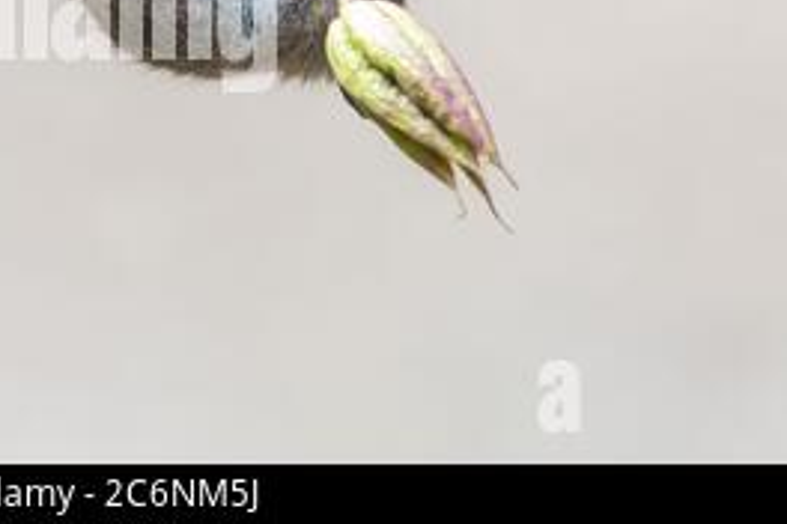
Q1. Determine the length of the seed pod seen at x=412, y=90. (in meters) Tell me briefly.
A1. Roughly 0.037 m at its longest.

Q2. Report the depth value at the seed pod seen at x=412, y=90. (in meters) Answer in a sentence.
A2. That's 0.388 m.

